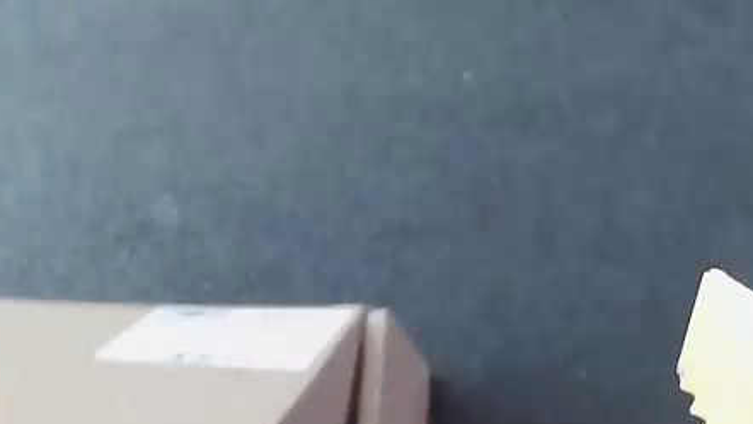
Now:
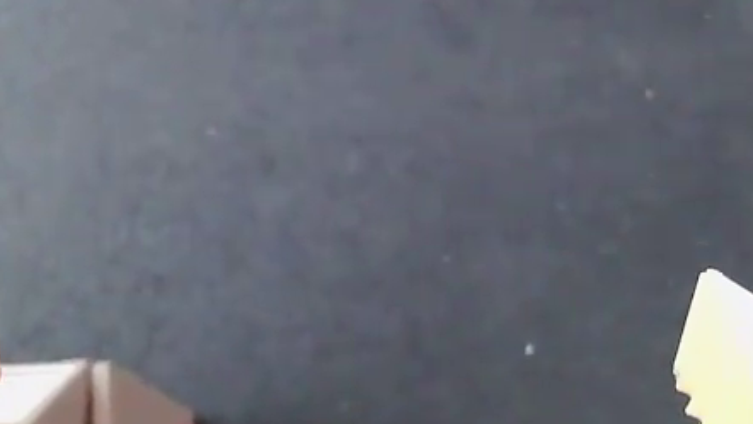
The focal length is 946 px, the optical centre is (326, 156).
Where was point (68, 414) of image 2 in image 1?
[345, 364]
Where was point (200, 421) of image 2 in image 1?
[435, 379]
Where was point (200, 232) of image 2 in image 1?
[448, 186]
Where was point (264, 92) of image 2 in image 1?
[517, 52]
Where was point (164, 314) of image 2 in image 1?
[407, 266]
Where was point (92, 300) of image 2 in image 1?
[331, 247]
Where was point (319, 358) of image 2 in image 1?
[561, 321]
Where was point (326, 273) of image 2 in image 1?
[573, 237]
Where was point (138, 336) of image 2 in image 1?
[379, 286]
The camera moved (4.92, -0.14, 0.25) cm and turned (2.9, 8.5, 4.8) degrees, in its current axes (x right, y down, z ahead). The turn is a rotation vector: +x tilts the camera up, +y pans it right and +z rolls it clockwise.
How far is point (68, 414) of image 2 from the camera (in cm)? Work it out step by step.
Match in image 1: (345, 364)
Lens distortion: too large to triangulate
Estimated depth ≈ 27.1 cm
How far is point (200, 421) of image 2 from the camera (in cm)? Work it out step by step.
Match in image 1: (435, 379)
Lens distortion: too large to triangulate
Estimated depth ≈ 36.6 cm
